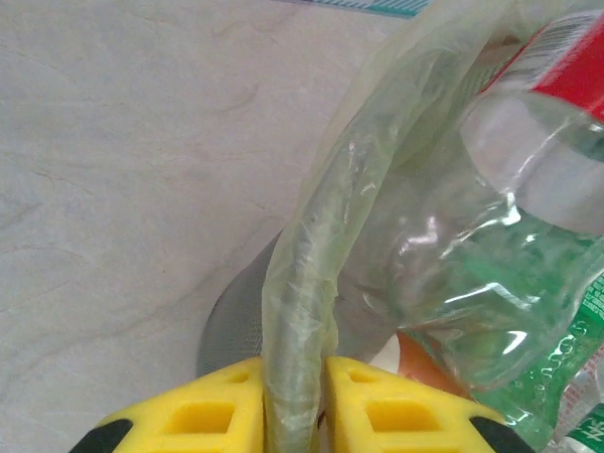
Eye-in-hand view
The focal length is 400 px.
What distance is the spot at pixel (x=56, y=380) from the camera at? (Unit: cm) 28.8 centimetres
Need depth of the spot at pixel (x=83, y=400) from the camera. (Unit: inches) 11.5 inches
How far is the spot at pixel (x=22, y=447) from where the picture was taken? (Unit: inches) 10.7 inches
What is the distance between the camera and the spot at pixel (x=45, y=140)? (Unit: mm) 331 millimetres
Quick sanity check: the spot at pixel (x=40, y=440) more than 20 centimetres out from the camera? Yes
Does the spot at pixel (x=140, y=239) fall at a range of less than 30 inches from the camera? Yes
